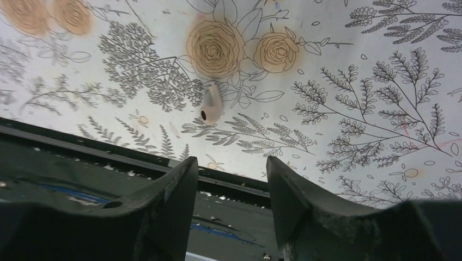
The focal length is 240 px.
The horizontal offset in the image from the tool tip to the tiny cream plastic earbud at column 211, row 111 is 1.6 cm to the left.
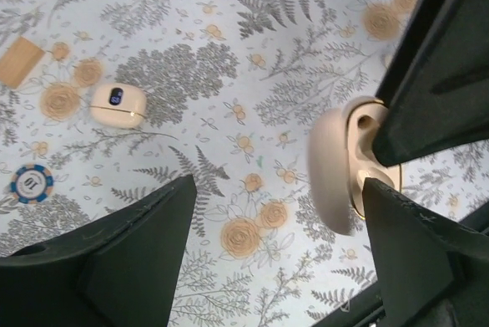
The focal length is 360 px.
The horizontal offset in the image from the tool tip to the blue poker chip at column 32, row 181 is 25.3 cm to the left.
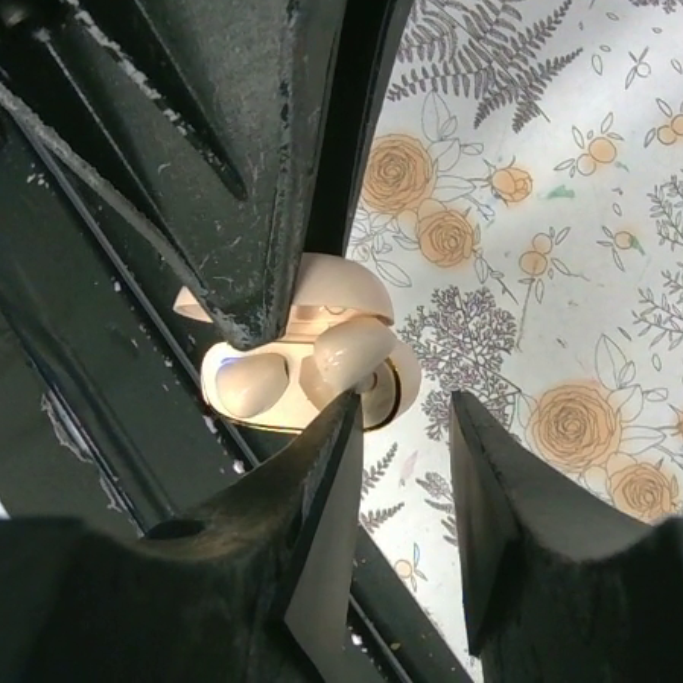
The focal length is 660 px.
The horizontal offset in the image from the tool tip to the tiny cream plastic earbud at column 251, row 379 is 3.6 cm to the left.
